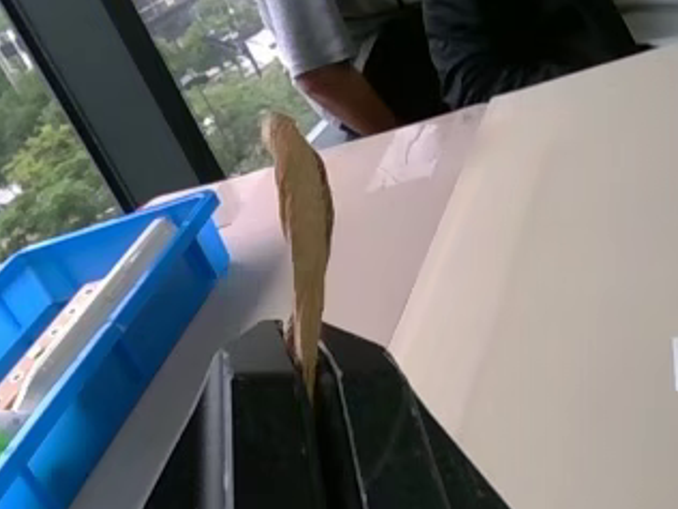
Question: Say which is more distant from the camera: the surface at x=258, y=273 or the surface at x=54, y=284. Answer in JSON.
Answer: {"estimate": "surface at x=54, y=284"}

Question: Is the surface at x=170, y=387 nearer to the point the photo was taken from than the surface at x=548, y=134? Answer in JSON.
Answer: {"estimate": true}

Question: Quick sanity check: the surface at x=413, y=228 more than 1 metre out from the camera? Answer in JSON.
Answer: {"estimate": false}

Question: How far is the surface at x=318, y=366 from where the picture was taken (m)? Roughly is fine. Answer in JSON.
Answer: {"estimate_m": 0.08}

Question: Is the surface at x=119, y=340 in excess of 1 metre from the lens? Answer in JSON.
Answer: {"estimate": false}

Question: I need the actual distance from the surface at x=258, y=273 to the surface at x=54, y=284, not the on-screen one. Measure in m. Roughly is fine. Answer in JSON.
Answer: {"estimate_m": 0.22}

